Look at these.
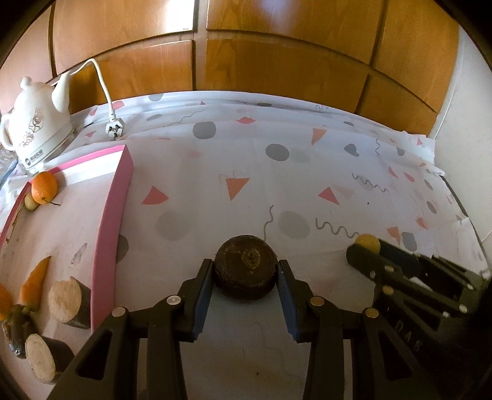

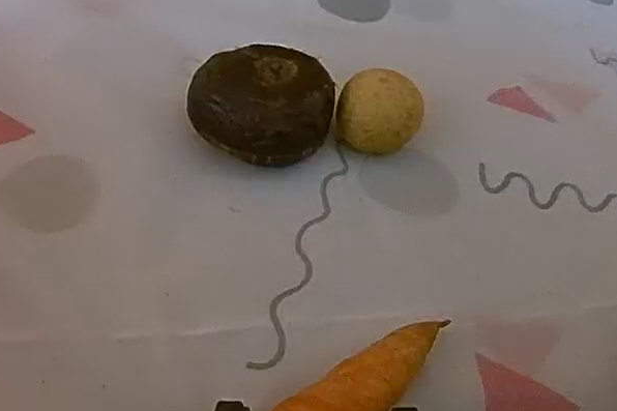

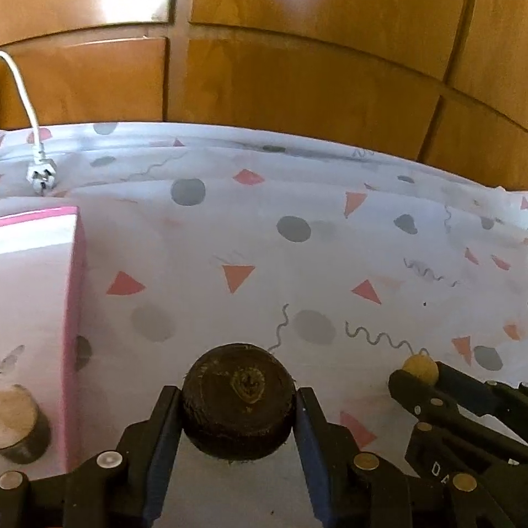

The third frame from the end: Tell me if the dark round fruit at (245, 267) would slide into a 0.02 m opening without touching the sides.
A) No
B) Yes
A)
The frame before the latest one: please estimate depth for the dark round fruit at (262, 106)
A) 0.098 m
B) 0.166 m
B)
